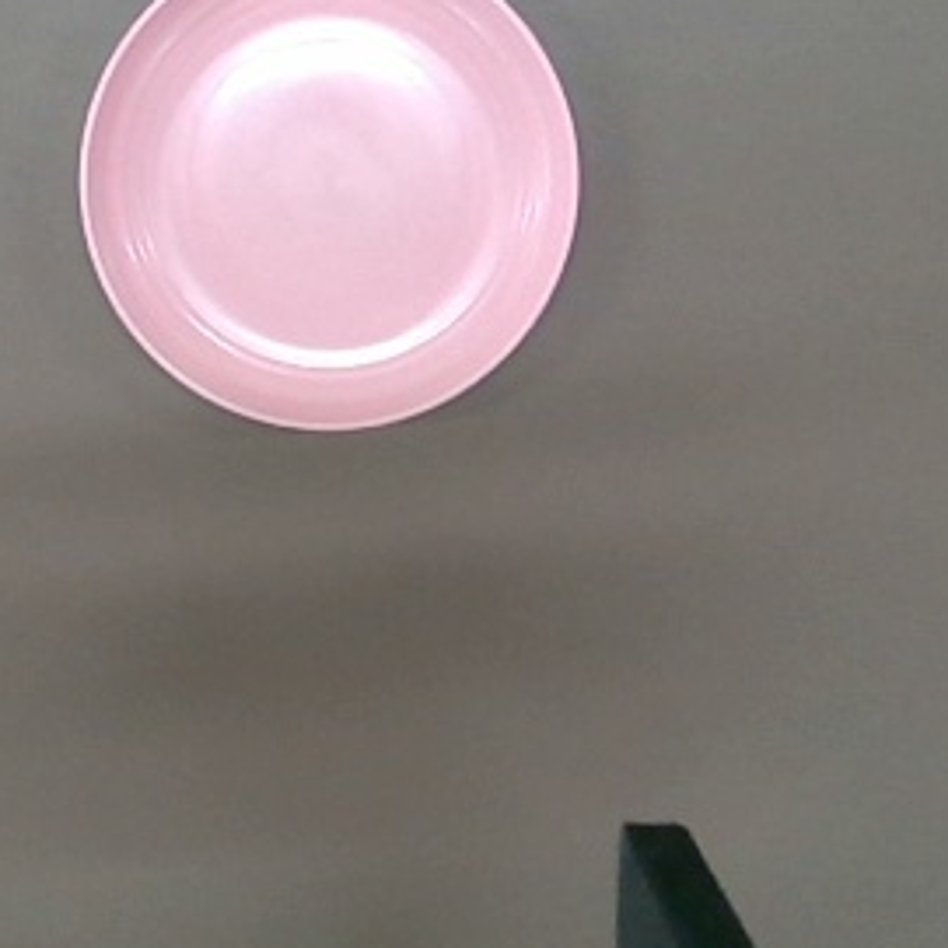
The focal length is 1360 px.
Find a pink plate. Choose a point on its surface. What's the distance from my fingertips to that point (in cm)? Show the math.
Where the fingertips would meet: at (223, 856), depth: about 16.4 cm
Pink plate: at (334, 138), depth: about 55.7 cm
Ahead = object depth - fingertip depth = 55.7 - 16.4 = 39.3 cm
Right of the fingertips: about 2.1 cm
Down from the fingertips: about -14.7 cm
Distance = sqrt(ahead^2 + right^2 + down^2) = sqrt(39.3^2 + 2.1^2 + (-14.7)^2) = 42.0 cm
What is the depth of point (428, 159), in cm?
55.7
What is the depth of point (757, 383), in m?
0.573
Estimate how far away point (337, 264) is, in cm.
56.5
